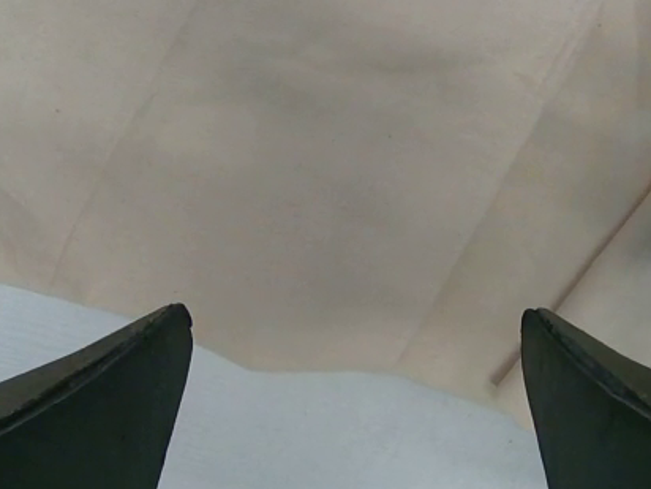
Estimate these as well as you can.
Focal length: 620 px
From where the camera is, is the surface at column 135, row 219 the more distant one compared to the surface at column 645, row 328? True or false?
false
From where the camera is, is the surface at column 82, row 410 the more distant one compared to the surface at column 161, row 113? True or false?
false
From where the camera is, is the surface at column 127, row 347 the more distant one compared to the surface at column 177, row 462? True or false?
false
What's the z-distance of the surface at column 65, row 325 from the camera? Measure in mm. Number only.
284
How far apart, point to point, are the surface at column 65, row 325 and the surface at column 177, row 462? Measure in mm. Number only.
93
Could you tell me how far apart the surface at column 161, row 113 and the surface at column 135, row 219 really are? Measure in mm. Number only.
46
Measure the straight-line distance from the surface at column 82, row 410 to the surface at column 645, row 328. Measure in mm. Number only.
296
